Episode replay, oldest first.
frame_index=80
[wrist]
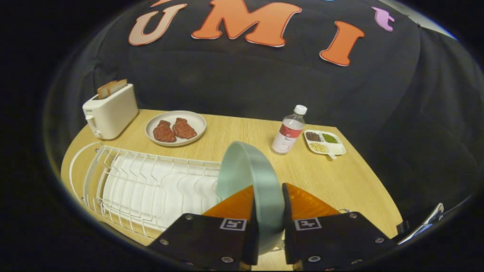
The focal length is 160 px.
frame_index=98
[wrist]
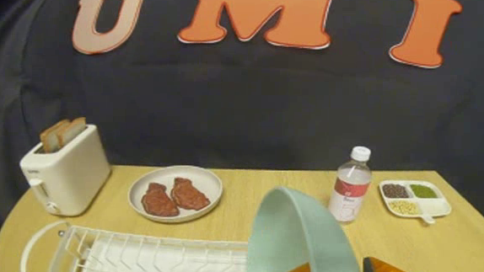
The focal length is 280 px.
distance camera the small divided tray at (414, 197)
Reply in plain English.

510 millimeters or so.

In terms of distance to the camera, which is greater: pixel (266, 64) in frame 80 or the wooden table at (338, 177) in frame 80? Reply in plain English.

That's pixel (266, 64) in frame 80.

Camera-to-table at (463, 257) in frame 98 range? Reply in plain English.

The depth is 340 millimeters.

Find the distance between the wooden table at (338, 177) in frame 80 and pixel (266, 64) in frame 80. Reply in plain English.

Roughly 500 millimeters in a straight line.

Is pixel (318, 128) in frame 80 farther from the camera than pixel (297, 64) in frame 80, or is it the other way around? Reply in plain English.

My answer is pixel (318, 128) in frame 80.

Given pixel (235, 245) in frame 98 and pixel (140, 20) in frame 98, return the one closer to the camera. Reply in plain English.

Closer: pixel (235, 245) in frame 98

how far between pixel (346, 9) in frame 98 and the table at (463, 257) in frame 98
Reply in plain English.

About 636 millimeters.

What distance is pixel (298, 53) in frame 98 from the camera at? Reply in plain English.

Around 571 millimeters.

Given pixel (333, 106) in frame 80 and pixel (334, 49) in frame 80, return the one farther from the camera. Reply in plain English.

Pixel (333, 106) in frame 80 is farther.

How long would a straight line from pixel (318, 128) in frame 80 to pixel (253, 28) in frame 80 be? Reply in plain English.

Best guess: 532 millimeters.

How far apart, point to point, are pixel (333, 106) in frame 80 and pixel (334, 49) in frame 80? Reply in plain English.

Close to 302 millimeters.

